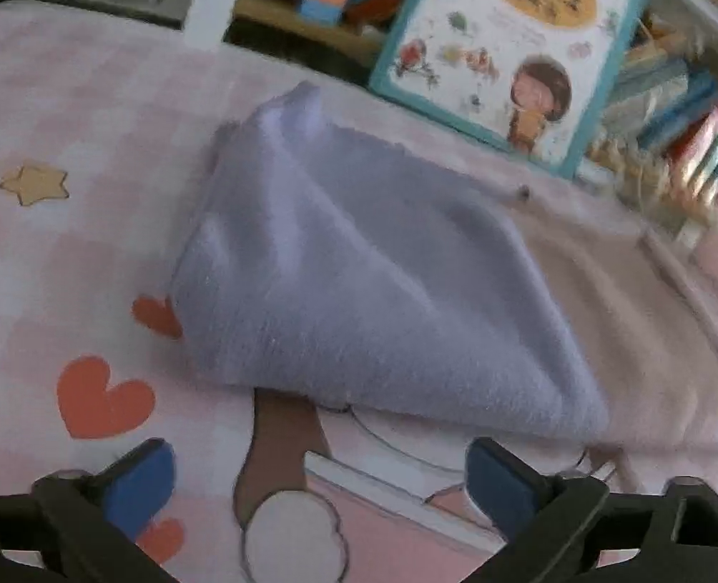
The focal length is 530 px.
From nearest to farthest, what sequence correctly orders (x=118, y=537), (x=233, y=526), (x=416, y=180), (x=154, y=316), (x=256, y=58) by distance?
1. (x=118, y=537)
2. (x=233, y=526)
3. (x=154, y=316)
4. (x=416, y=180)
5. (x=256, y=58)

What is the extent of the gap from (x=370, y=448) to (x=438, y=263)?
0.098m

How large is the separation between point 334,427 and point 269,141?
0.138m

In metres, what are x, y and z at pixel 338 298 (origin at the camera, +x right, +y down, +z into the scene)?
(-0.007, 0.002, 0.178)

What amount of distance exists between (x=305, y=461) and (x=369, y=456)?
25 mm

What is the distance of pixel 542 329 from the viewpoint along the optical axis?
235 millimetres

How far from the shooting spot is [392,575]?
155 millimetres

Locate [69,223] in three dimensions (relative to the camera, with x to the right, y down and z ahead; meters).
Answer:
(-0.127, -0.031, 0.209)

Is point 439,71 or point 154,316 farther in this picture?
point 439,71

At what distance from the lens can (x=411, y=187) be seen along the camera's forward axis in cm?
30.5

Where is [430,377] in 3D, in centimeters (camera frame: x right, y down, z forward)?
(2.6, 3.0, 18.8)

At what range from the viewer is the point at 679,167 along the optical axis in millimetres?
656

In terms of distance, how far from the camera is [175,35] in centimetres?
44.0

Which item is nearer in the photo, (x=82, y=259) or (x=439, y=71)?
(x=82, y=259)

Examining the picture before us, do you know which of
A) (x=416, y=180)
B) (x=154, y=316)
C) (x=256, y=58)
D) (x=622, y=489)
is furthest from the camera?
(x=256, y=58)

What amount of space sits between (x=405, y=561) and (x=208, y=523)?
0.216 feet

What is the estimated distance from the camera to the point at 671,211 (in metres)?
0.637

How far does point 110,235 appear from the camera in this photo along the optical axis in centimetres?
21.6

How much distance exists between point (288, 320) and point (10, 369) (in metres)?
0.096

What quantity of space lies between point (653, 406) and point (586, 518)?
218 millimetres

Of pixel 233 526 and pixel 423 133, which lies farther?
pixel 423 133

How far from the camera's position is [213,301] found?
164 mm

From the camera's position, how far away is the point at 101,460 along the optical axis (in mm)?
143
